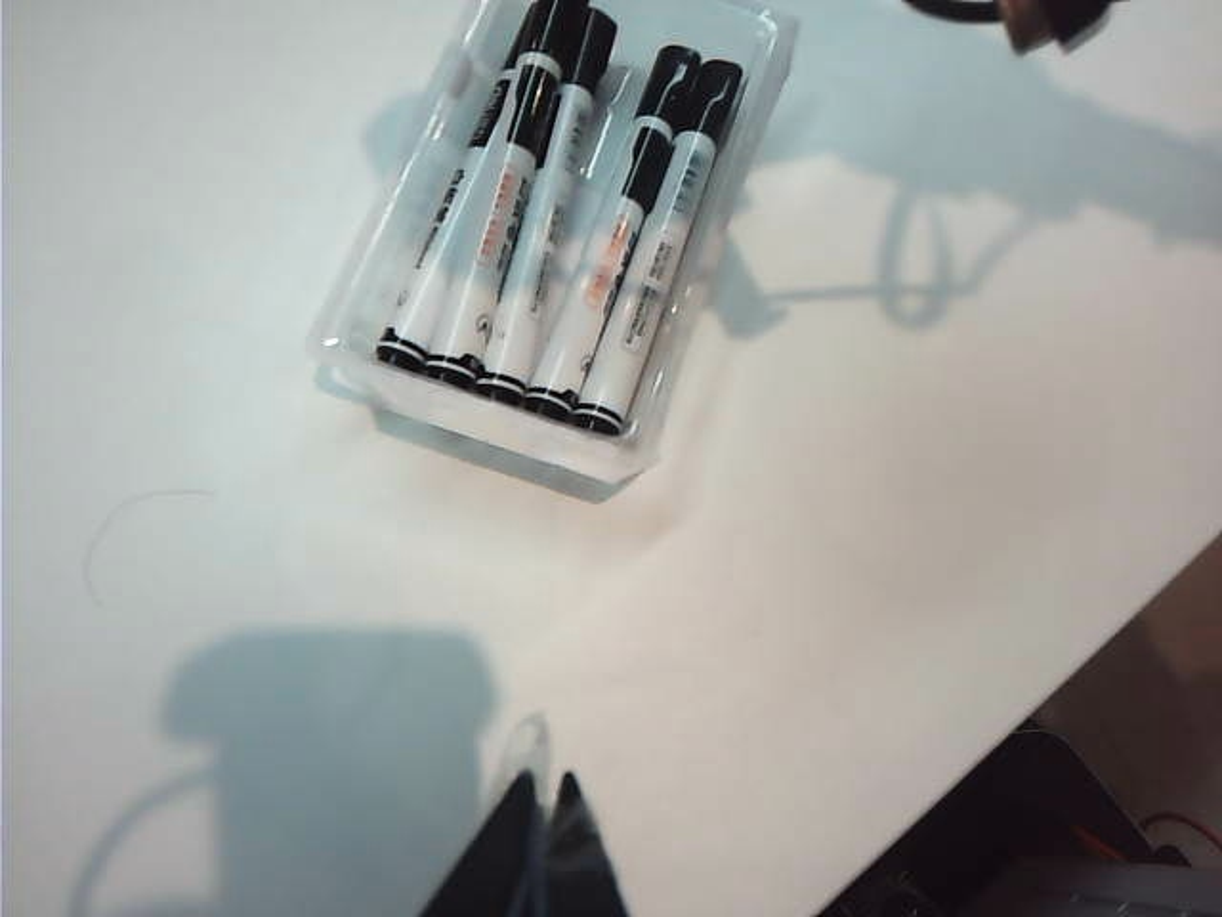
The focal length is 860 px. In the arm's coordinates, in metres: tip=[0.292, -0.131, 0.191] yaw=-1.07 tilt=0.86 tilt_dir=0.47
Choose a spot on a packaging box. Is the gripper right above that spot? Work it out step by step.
Packaging box: pixel (711, 247)
Where the gripper would land: (569, 789)
Gap right in the image ≈ 0.041 m
Gap up in the image ≈ 0.175 m
Image right, in the arm's axes = (cos(yaw), sin(yaw)) = (cos(-1.07), sin(-1.07)) = (0.480, -0.877)
Image up, in the arm's axes = (-sin(yaw), cos(yaw)) = (0.877, 0.480)
Move = gap right × image right + gap up × image up = 0.041 × (0.480, -0.877) + 0.175 × (0.877, 0.480) = (0.173, 0.048) m
Target = tip + move = (0.292, -0.131) + (0.173, 0.048) = (0.465, -0.083) m
Distance to move = √(0.173² + 0.048²) = 0.180 m
Lined up (within 0.02 m)? 0.180 ≥ 0.02, so no
